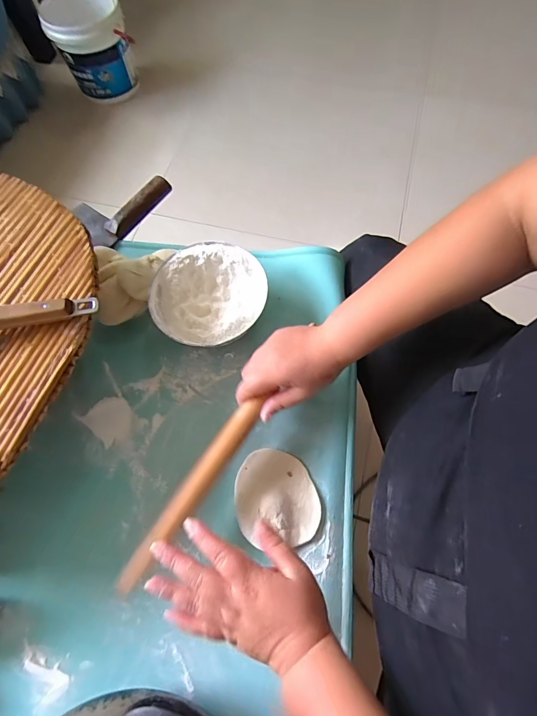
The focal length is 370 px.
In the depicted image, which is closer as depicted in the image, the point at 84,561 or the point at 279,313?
the point at 84,561

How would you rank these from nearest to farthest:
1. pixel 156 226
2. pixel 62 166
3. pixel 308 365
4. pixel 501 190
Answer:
pixel 501 190
pixel 308 365
pixel 156 226
pixel 62 166

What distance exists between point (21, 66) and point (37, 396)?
1.594m

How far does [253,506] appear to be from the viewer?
411mm

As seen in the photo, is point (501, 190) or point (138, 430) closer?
point (501, 190)

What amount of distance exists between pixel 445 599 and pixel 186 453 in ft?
0.967

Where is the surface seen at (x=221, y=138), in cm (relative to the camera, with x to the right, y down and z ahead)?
(-17.5, -84.0, 135.5)

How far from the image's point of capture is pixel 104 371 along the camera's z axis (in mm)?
485

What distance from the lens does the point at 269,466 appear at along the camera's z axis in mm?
429

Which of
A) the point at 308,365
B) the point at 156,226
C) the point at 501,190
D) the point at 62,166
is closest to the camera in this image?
the point at 501,190

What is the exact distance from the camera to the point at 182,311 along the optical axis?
1.560 feet

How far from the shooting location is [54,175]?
1471 mm

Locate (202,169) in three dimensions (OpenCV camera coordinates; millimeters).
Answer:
(-259, -752, 1423)

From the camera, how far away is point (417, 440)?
33.4 cm

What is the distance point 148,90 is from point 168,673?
1.726m

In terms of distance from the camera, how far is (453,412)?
0.316 meters

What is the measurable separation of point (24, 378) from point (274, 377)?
23.4 cm

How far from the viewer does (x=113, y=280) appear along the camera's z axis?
18.90 inches

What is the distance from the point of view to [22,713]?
0.375m

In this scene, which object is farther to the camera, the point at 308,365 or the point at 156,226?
the point at 156,226

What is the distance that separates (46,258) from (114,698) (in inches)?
16.25

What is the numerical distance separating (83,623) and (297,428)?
0.292 metres

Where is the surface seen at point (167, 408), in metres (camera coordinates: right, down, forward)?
(-0.125, 0.061, 0.467)
